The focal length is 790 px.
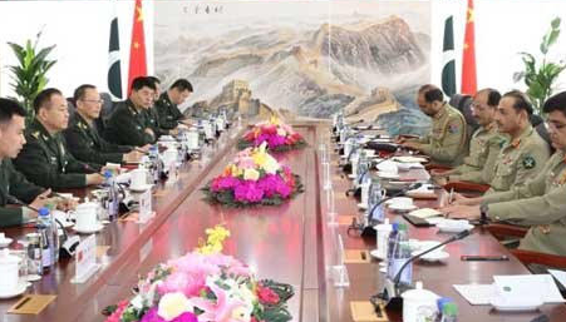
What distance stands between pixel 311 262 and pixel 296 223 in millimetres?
583

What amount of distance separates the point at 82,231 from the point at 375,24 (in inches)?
258

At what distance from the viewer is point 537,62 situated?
888cm

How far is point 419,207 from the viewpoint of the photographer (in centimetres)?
350

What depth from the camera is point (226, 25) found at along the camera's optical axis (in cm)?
892

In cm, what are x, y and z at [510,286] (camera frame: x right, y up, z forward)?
(59, -33, 210)

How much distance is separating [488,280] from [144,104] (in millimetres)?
4617

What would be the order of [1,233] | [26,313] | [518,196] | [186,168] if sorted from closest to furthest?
[26,313] < [1,233] < [518,196] < [186,168]

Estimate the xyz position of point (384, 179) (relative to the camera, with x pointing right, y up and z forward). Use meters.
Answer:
(0.55, -0.10, 4.36)

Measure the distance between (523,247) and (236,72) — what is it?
598 centimetres

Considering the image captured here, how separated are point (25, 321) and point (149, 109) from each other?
5383 millimetres

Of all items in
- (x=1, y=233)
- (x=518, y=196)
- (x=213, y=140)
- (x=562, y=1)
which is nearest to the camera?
(x=1, y=233)

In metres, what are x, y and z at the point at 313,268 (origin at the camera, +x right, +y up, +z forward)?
(0.09, -0.33, 2.43)

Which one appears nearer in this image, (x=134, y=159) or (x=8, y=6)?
(x=134, y=159)

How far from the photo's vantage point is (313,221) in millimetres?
3184

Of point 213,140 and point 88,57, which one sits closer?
point 213,140

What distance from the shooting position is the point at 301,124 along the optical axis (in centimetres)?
814

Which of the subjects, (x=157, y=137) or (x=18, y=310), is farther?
(x=157, y=137)

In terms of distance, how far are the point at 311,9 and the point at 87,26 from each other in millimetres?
2652

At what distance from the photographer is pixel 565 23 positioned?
886 cm

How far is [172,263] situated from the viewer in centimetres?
157

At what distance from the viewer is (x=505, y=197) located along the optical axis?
12.5 ft

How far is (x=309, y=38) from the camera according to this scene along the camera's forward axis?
8933mm
